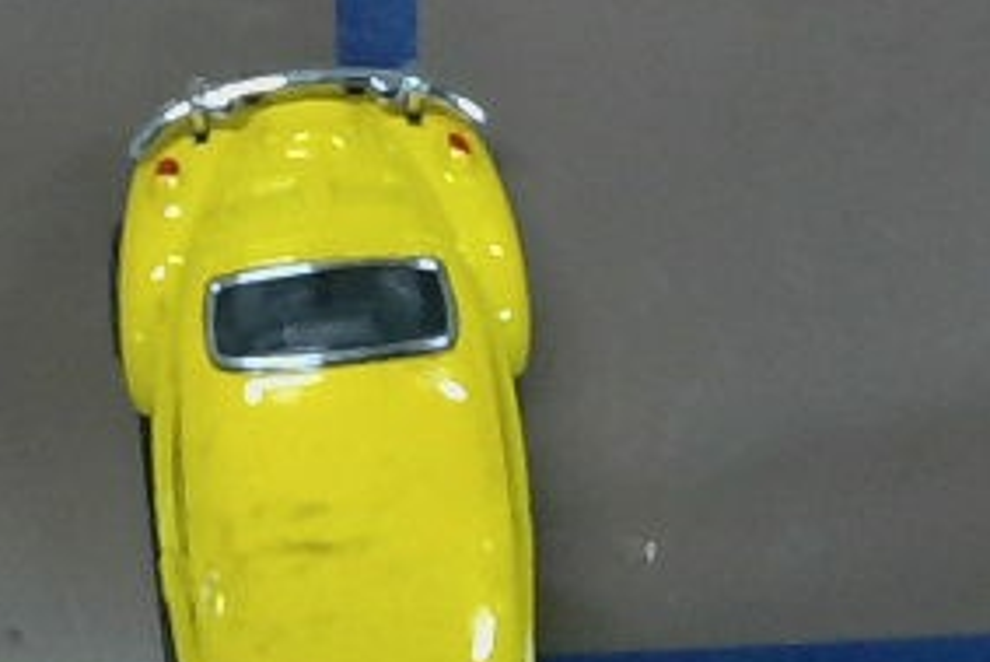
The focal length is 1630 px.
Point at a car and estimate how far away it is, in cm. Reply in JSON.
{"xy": [320, 267], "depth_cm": 17.1}
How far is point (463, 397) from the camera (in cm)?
16.8
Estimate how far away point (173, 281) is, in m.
0.175
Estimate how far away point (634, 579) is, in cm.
21.0
